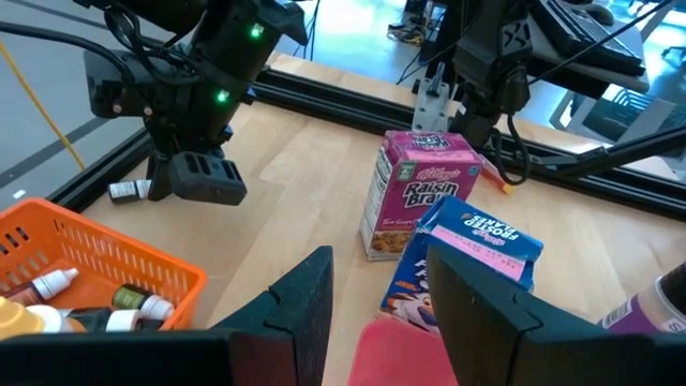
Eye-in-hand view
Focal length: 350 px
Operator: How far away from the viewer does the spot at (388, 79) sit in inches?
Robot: 102.0 in
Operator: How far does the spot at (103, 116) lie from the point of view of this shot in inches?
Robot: 9.7 in
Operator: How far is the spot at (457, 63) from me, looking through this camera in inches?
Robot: 17.1 in
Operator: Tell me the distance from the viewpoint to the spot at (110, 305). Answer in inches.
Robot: 10.1 in
